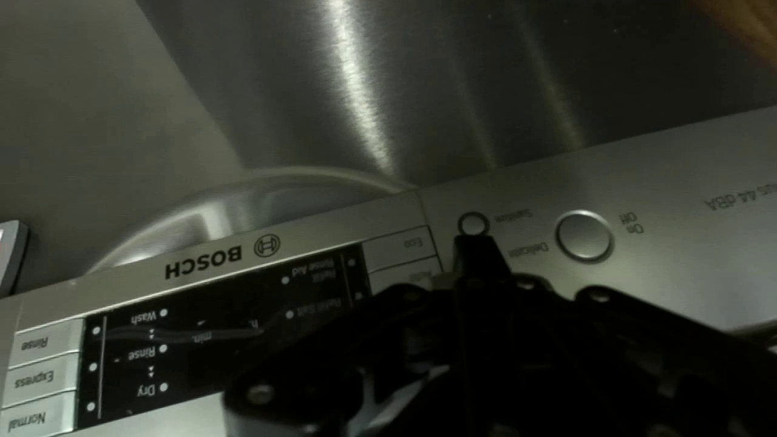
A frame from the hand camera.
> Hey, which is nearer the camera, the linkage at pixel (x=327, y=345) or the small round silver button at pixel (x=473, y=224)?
It's the linkage.
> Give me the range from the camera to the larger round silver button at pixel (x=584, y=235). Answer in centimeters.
18.1 centimeters or so.
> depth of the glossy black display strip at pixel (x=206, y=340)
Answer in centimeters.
17.7 centimeters, roughly.
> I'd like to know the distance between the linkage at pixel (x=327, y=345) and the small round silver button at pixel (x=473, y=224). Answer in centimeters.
~10.4 centimeters
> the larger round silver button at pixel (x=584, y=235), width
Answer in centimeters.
Just about 2.3 centimeters.
